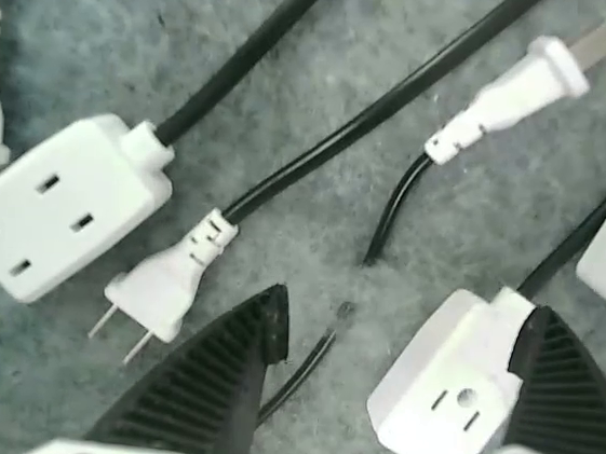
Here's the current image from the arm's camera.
Q: How far is the spot at pixel (76, 389) from the plugs at (169, 283)?
A) 51 mm B) 87 mm
A: A
Q: From the camera, how far is the plugs at (169, 283)?
A) 147 mm B) 619 mm C) 302 mm D) 1269 mm
A: A
Q: What depth would a depth sensor at the camera report for the spot at pixel (505, 46)?
A) 28 mm B) 125 mm C) 14 mm D) 60 mm
A: B
Q: How much distance separates the camera from the spot at pixel (130, 365)?
A) 335 mm B) 160 mm C) 702 mm D) 1469 mm
A: B
Q: Guess how far the spot at pixel (76, 389) is from the lens.
A) 162 mm B) 75 mm
A: A
Q: How far off is the spot at pixel (48, 285) from whoever took this picture?
A) 80 mm B) 139 mm
A: B
Q: Determine the distance from the spot at pixel (505, 46) to the spot at pixel (574, 277).
A) 31 mm B) 71 mm C) 47 mm
A: B
Q: what depth is the spot at pixel (574, 277) at
A) 269 mm B) 143 mm
A: B
